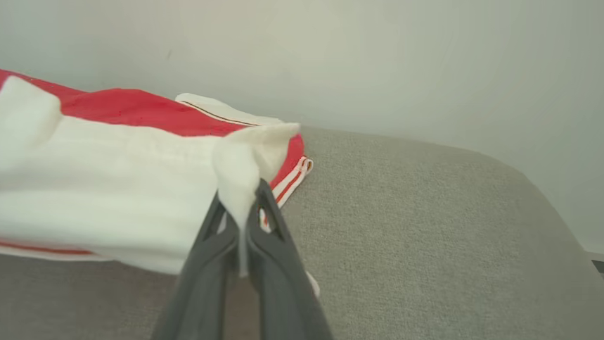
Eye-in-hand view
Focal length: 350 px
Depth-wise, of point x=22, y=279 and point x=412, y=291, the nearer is point x=22, y=279.
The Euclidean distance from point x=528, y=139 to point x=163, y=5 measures 59.0 cm.
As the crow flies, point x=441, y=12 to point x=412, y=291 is 37.6 cm.
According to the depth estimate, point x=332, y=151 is 37.4 cm from the camera.
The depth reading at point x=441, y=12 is 47.0 cm.
